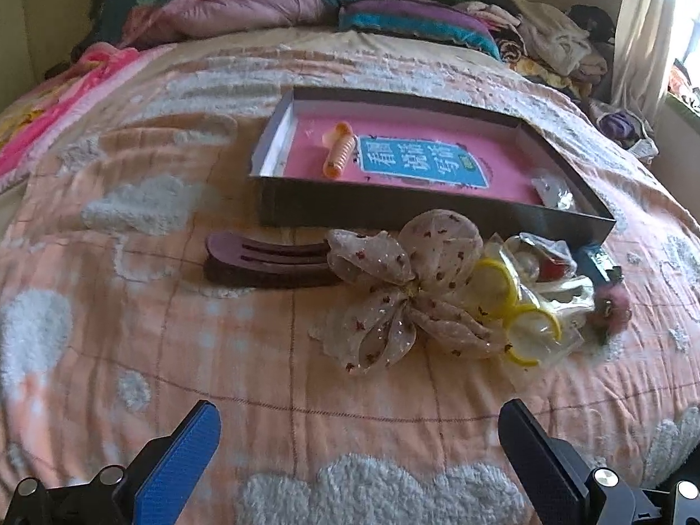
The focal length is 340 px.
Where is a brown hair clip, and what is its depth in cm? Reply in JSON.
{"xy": [269, 260], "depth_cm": 20.3}
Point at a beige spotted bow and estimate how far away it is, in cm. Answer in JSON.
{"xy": [402, 296], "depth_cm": 18.5}
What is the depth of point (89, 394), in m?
0.152
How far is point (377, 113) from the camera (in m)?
0.363
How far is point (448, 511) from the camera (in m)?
0.151
